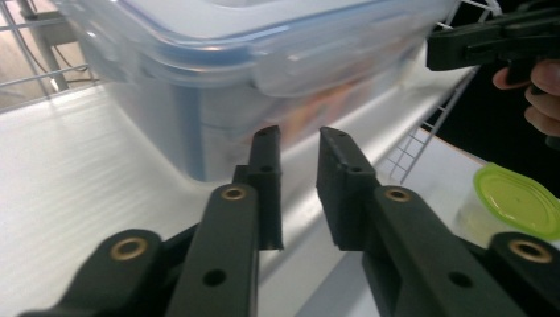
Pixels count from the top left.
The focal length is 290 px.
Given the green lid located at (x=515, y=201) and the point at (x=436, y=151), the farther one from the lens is the point at (x=436, y=151).
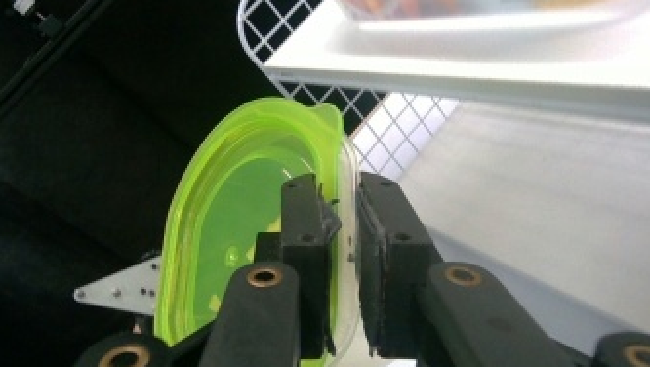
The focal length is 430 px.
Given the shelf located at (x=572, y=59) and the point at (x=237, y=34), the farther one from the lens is the point at (x=237, y=34).
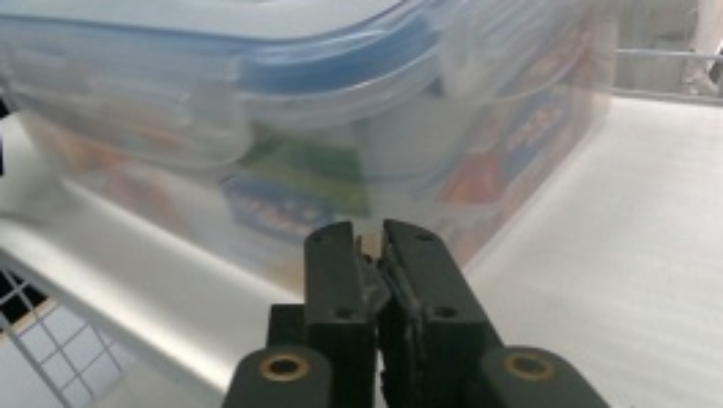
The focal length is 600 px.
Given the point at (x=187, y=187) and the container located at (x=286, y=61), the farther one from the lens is the point at (x=187, y=187).
